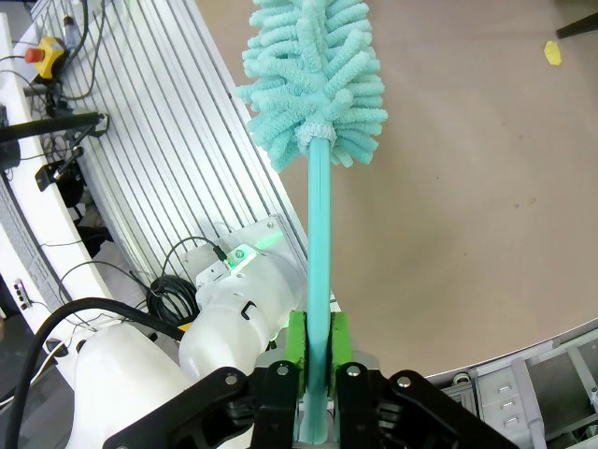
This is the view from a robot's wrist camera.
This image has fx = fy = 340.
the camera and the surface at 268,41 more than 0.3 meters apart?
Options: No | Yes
No
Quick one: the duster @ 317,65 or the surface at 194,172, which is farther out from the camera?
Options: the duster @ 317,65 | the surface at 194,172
the surface at 194,172
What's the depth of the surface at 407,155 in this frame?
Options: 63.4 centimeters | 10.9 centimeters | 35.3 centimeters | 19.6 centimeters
35.3 centimeters
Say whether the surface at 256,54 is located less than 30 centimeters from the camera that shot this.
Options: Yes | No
Yes
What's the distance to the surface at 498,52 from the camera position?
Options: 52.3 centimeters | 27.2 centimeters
27.2 centimeters
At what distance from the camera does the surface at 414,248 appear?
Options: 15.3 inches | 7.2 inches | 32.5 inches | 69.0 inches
15.3 inches
